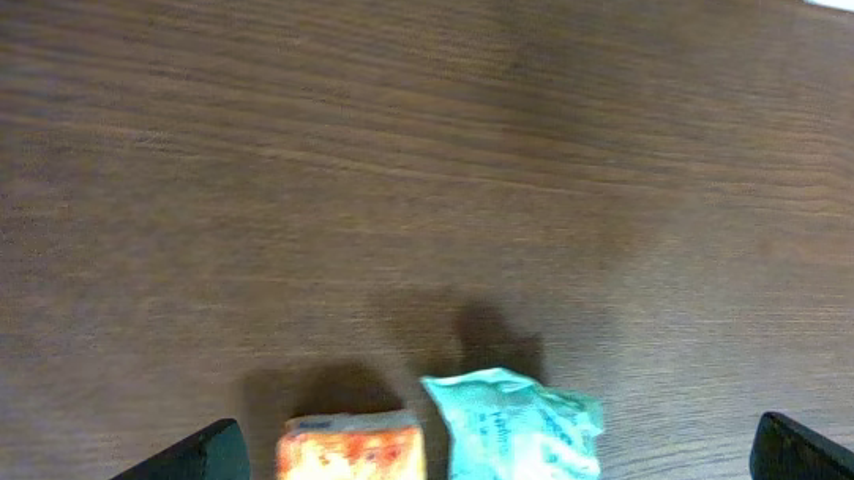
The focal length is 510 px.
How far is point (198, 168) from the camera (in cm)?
18.9
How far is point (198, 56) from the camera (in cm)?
18.5
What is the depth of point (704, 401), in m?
0.276
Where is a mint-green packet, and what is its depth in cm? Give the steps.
Location: (524, 427)
Edges: (452, 457), (595, 457)
Span in pixels = 595 - 452 = 143 px
Real span ≈ 5.9 cm
Depth = focal length * real span / span in pixels = 510 * 5.9 / 143 = 21.0 cm
